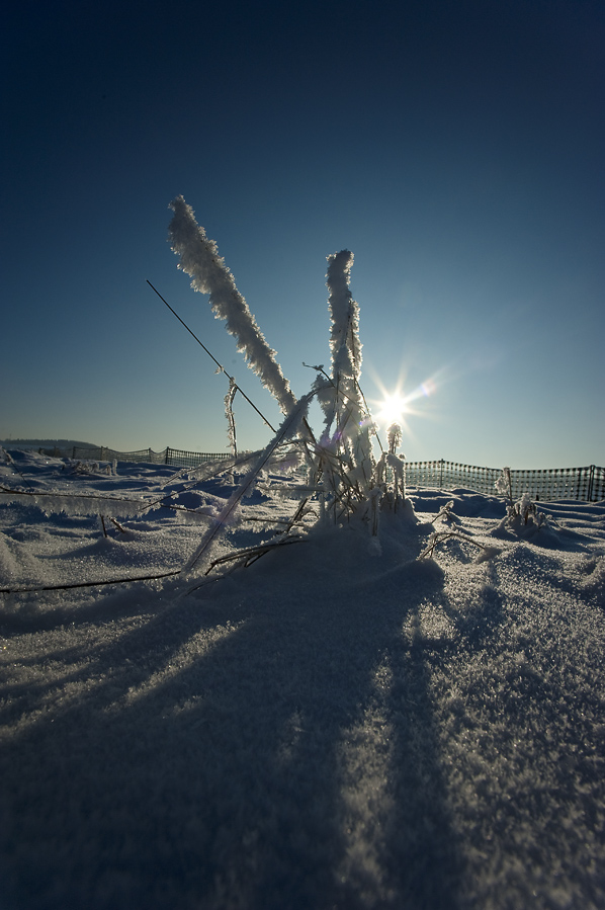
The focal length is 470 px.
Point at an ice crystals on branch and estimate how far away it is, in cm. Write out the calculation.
Position in the image: (225, 298)
Opposite edges: (170, 204), (289, 409)
Apparent span = sqrt((289 - 170)^2 + (409 - 204)^2) = 237 px
True span ≈ 22.8 cm
Depth = focal length * true span / apparent span = 470 * 22.8 / 237 = 45.2 cm
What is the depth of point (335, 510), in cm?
47.4
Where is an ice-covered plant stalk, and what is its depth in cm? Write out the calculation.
Position in the image: (346, 378)
Opposite edges: (338, 254), (354, 485)
Apparent span = sqrt((354 - 338)^2 + (485 - 254)^2) = 232 px
True span ≈ 25.0 cm
Depth = focal length * true span / apparent span = 470 * 25.0 / 232 = 50.6 cm
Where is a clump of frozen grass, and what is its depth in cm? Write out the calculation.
Position in the image: (333, 391)
Opposite edges: (181, 196), (391, 506)
Apparent span = sqrt((391 - 181)^2 + (506 - 196)^2) = 374 px
True span ≈ 38.4 cm
Depth = focal length * true span / apparent span = 470 * 38.4 / 374 = 48.3 cm
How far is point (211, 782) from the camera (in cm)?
19.7
